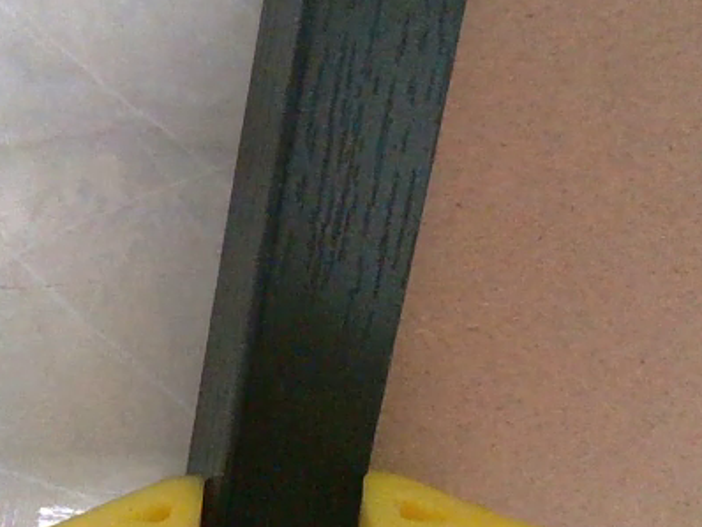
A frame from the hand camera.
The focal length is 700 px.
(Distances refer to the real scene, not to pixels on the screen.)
Any idea how far point column 542, row 23 is from point column 141, row 302? Reply in plain English.

Measured in 3D, the distance from point column 542, row 23 to point column 141, row 302 is 0.074 metres.

Any idea how far point column 621, row 420 is from point column 632, row 228? Reply in plain English.

Measured in 3D, the distance from point column 621, row 420 to point column 632, row 228 is 0.036 metres.

Any idea how far point column 9, row 99 is from point column 378, row 127? Reply in plain English.

Measured in 3D, the distance from point column 9, row 99 to point column 378, row 127 is 0.049 metres.

From the camera, how far is point column 632, row 228? Reply in plain English.

From the viewpoint of this photo, point column 632, row 228 is 0.124 metres away.

Point column 378, row 127 vs point column 542, row 23: is the first one nearer the camera?

Yes.

Is it point column 621, row 420 or point column 141, row 302 that's farther from the camera? Reply in plain English.

Seen from the camera, of point column 621, row 420 and point column 141, row 302 the further one is point column 621, row 420.

Less than 0.038 metres from the camera: is that where point column 9, row 99 is?

No.

Quick one: depth of point column 94, row 286? Reply in plain English.

The distance from the camera to point column 94, row 286 comes out to 0.094 metres.

